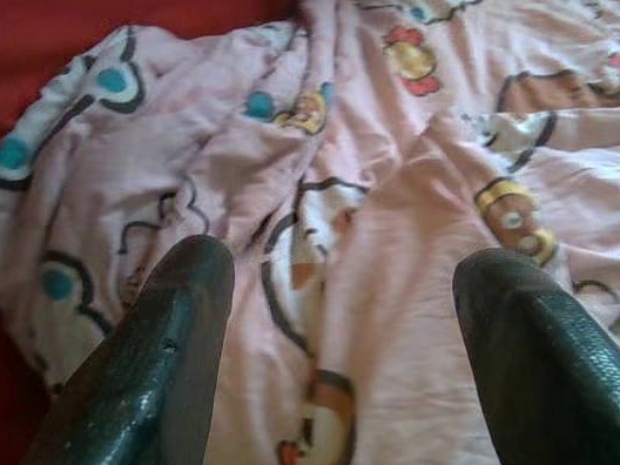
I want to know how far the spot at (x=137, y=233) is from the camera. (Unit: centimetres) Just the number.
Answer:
41.1
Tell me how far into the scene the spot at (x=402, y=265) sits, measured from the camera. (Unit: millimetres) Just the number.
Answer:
370
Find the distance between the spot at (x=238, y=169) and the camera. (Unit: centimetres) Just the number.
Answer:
44.5
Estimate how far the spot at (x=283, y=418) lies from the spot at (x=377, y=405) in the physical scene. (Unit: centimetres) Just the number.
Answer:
8.1
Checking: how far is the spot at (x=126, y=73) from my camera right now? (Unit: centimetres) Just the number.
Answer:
44.4
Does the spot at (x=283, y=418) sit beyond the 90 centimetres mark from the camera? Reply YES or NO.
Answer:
NO
